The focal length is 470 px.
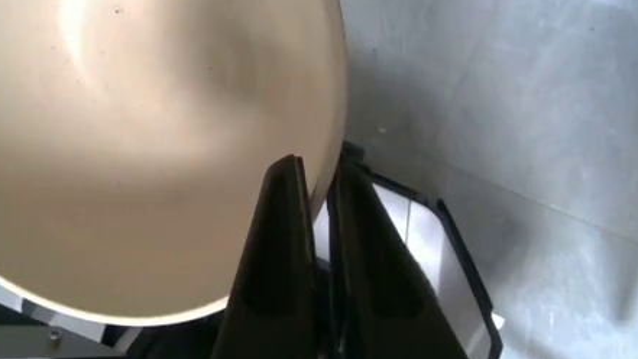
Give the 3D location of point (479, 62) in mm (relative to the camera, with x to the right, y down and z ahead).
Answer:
(202, -148, 621)

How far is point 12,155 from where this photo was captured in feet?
0.575

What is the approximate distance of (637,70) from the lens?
23.02 inches

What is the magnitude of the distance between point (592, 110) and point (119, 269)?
0.605 m

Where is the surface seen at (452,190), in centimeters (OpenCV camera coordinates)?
(17.8, 1.5, 65.8)

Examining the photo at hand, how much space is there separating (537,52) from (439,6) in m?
0.133

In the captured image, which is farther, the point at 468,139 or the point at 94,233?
the point at 468,139

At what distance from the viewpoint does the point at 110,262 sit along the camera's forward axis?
0.570 ft

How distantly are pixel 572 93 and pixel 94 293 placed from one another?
60.5 cm

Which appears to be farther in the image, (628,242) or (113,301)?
(628,242)

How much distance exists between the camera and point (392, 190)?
1.492 ft

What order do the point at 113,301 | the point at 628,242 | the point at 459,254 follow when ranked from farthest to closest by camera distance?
1. the point at 628,242
2. the point at 459,254
3. the point at 113,301

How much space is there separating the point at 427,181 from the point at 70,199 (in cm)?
54.0

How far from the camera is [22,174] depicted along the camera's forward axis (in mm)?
176

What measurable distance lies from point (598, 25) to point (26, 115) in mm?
620

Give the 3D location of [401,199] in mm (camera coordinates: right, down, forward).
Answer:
(76, 18, 450)

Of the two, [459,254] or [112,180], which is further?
[459,254]

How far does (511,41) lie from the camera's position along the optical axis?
1.996ft

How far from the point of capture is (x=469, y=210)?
658mm

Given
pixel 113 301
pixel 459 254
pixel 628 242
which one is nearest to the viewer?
pixel 113 301

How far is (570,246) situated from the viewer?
638mm

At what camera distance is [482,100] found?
630 millimetres

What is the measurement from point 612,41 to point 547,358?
41.4 centimetres
